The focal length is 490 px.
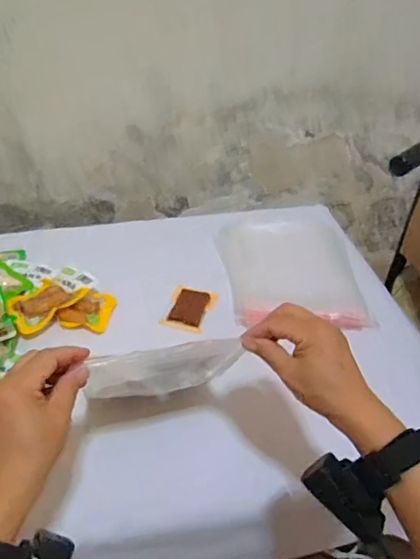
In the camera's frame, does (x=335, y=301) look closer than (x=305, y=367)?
No

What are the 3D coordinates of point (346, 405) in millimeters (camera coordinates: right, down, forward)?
(111, 104, 394)

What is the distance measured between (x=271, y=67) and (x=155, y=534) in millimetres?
834

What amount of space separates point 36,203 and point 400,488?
2.937ft

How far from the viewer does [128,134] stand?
0.991 meters

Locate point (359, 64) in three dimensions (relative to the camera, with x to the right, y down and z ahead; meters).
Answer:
(0.281, -0.404, 0.961)

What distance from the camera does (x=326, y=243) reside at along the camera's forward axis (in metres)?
0.837

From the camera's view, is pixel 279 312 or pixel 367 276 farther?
pixel 367 276

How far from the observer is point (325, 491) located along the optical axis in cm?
39.7

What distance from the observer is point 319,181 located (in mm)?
1133

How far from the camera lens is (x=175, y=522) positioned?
51.1 centimetres

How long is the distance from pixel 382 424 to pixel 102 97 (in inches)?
31.53

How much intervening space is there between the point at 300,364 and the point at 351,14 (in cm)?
75.2

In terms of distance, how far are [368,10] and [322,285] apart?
510 millimetres

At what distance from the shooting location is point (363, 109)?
1.037 m

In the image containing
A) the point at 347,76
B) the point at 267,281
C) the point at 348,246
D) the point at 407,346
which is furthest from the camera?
the point at 347,76

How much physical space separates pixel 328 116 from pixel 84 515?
34.58 inches

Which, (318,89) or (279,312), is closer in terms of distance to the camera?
(279,312)

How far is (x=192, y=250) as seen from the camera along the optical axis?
0.858 m

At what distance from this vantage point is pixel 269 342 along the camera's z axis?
0.440 metres

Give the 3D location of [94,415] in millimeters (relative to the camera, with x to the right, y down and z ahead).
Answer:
(-148, 176, 609)

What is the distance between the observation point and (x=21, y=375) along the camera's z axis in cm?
36.8

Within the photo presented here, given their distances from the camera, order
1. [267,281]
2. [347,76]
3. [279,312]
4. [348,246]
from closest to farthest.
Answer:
[279,312] < [267,281] < [348,246] < [347,76]
